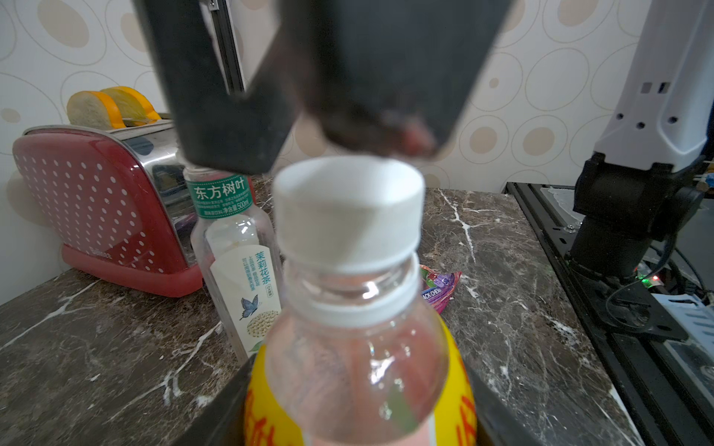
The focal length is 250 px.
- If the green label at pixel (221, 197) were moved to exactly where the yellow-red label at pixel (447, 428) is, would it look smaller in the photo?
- no
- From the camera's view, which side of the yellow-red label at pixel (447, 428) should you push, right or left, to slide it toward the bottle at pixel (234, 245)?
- right
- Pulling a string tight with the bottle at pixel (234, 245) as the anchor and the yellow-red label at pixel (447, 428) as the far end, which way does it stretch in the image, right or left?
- right
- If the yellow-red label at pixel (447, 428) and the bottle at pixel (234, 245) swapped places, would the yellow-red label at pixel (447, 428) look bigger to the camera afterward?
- no
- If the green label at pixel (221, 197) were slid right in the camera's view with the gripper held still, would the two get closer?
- yes
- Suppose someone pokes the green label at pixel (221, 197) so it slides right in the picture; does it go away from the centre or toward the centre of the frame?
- toward the centre
